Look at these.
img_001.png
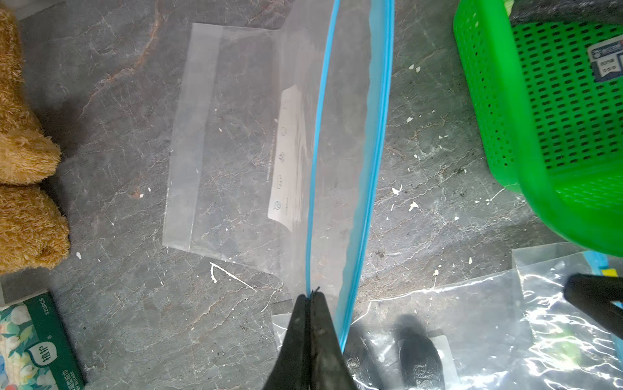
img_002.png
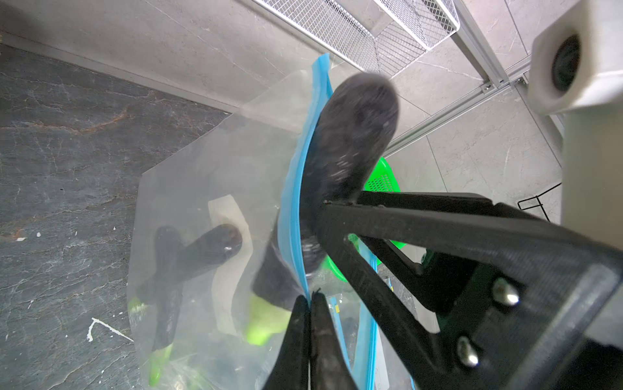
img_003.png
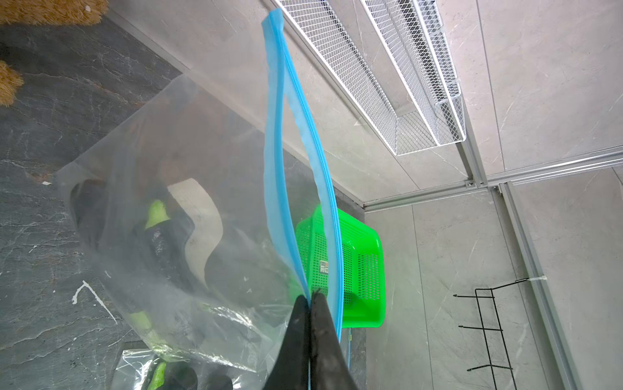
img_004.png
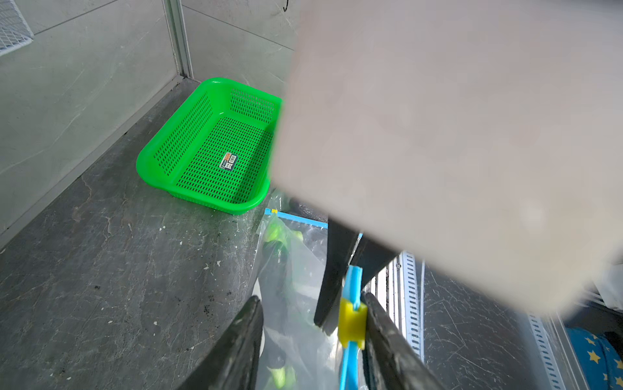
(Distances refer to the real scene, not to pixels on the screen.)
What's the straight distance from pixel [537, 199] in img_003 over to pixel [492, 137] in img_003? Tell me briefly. 26.0 cm or so.
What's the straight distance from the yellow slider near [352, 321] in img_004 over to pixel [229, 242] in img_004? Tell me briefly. Around 45.8 cm, point to point.
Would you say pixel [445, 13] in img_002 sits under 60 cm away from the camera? Yep
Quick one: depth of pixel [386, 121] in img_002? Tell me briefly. Approximately 10.1 cm.
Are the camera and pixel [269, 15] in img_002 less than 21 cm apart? Nope
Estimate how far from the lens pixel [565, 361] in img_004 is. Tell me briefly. Somewhere near 55.4 cm.
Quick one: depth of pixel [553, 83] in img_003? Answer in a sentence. I'd say 42.5 cm.
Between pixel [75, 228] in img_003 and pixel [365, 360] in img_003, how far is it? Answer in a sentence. The distance is about 80.8 cm.
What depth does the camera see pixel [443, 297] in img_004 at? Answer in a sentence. It's roughly 55.7 cm from the lens.
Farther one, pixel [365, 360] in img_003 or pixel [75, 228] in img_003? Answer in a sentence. That would be pixel [365, 360] in img_003.
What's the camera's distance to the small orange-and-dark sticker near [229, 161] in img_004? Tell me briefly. 59.9 cm or so.
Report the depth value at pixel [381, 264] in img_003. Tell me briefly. 73.1 cm from the camera.
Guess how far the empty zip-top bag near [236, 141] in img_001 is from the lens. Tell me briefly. Approximately 26.8 cm.
